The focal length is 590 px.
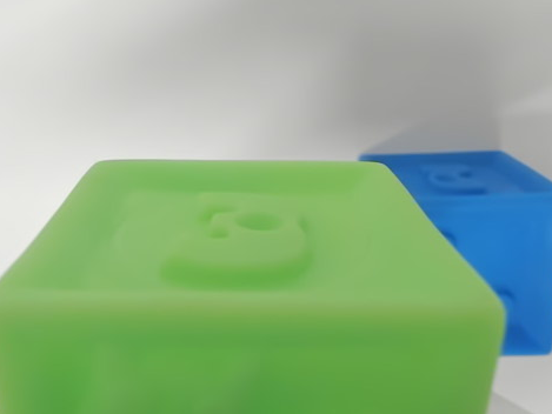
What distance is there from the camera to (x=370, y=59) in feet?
0.695

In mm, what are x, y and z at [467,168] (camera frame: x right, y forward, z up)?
(66, 209, 13)

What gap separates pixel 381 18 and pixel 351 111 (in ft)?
0.111

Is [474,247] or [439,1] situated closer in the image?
[474,247]

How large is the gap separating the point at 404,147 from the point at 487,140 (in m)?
0.030

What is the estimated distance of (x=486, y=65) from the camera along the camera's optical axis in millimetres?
214

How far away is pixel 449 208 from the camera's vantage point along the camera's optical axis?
0.588ft

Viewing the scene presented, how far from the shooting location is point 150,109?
216mm

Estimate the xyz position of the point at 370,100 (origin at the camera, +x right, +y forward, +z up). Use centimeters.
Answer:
(3.4, 21.7, 3.9)

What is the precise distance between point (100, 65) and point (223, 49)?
0.145 feet

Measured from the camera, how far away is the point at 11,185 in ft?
0.734

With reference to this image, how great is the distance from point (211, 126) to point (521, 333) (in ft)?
0.411

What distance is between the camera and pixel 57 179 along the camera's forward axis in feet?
0.733

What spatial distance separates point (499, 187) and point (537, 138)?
0.049m

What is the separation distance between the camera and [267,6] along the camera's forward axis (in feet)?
0.671

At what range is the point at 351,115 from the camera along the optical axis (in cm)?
21.9

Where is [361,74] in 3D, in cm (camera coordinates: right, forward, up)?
(3.1, 21.4, 4.7)

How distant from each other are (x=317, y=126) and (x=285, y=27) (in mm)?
37

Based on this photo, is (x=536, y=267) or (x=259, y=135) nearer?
(x=536, y=267)

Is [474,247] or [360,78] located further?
[360,78]

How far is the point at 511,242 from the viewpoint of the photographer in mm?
183
